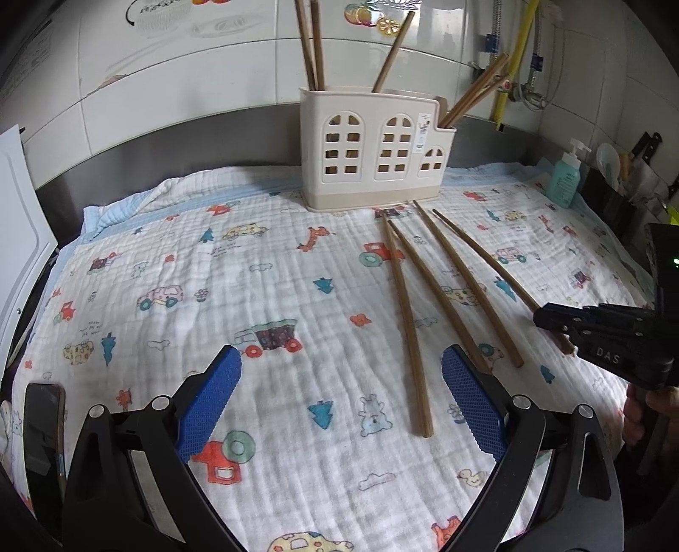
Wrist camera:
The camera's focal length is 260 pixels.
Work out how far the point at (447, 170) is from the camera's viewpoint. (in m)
0.434
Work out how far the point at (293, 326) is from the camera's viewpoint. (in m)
0.189
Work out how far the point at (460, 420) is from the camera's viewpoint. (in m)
0.139
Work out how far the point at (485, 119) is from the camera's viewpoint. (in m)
0.412
